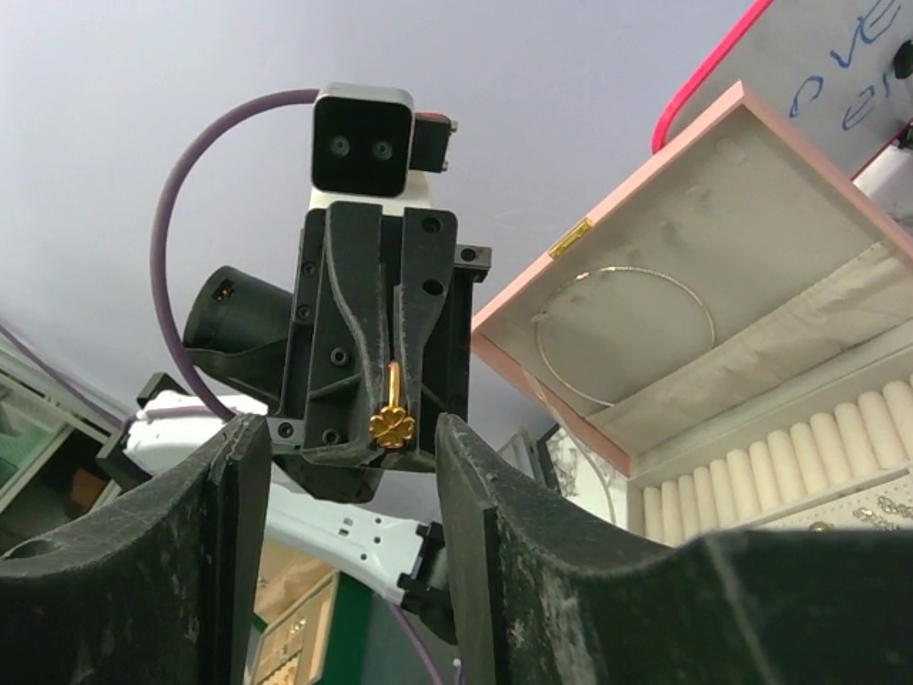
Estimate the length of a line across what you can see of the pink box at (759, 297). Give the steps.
Physical span ≈ 23.5 cm
Opposite edges: (593, 449), (868, 200)
Span in the image = √((868 − 593)² + (449 − 200)²) = 371 px
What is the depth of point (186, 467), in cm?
10.6
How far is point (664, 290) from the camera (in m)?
0.389
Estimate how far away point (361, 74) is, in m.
0.646
